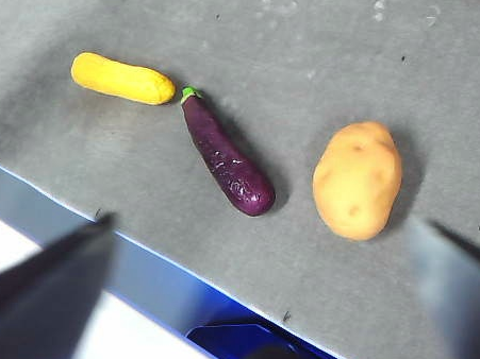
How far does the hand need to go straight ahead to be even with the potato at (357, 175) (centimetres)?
19.5 centimetres forward.

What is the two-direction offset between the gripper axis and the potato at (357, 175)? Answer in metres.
It's 0.067 metres right and 0.083 metres down in the gripper's frame.

